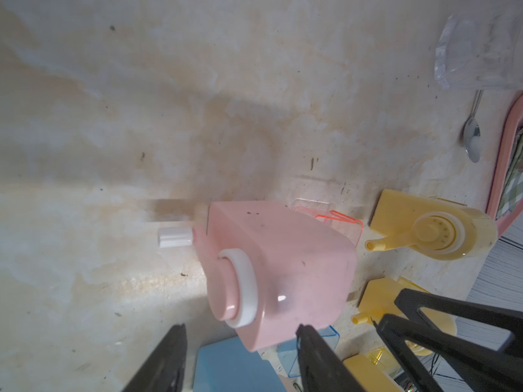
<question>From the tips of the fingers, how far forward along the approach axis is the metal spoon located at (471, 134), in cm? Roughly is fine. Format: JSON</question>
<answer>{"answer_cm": 23}</answer>
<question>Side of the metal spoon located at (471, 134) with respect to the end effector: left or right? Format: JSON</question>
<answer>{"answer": "right"}</answer>
